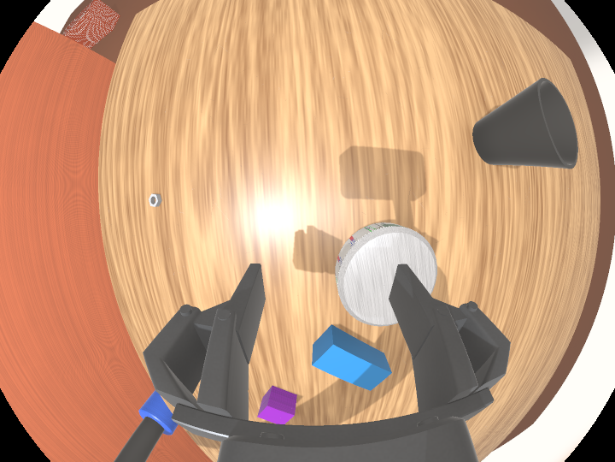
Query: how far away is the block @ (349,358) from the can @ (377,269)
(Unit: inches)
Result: ~3.5 in
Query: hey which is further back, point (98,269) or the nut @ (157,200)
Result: point (98,269)
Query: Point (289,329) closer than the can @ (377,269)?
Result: no
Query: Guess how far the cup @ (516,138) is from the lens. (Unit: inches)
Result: ~4.0 in
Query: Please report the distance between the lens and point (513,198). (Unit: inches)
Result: ~6.6 in
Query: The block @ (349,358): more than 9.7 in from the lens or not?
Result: no
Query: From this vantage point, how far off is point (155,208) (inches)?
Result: ~7.5 in
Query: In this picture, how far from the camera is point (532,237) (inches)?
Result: ~6.7 in
